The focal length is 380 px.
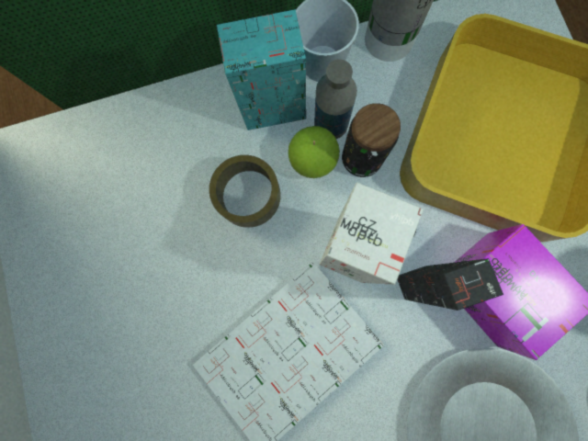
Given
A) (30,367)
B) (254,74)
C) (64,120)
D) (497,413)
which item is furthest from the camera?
(64,120)

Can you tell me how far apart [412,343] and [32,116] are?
1.521 metres

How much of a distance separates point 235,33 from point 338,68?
0.122 meters

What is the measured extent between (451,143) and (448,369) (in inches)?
12.49

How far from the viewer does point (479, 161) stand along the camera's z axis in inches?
21.99

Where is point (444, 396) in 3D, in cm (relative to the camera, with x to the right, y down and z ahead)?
(19.9, 23.3, 50.7)

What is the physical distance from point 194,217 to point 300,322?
217 mm

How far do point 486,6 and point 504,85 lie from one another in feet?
0.444

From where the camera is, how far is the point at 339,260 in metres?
0.340

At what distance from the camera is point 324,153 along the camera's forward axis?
1.660 feet

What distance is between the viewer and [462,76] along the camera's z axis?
0.580 meters

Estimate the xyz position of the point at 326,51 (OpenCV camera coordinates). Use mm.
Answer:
(51, -261, 592)

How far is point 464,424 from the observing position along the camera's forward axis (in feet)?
1.654

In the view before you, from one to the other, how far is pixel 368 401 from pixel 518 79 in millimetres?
517

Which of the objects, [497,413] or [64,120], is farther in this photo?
[64,120]

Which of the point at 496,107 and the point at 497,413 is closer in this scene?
the point at 497,413

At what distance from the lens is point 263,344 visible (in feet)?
1.708

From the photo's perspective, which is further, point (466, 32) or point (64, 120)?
point (64, 120)

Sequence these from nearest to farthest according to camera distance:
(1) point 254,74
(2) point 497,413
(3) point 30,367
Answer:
(1) point 254,74 < (2) point 497,413 < (3) point 30,367

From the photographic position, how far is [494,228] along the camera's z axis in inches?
21.33

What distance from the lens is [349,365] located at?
1.683ft

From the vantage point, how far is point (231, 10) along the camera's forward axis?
30.05 inches

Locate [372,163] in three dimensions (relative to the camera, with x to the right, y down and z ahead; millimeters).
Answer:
(102, -73, 494)
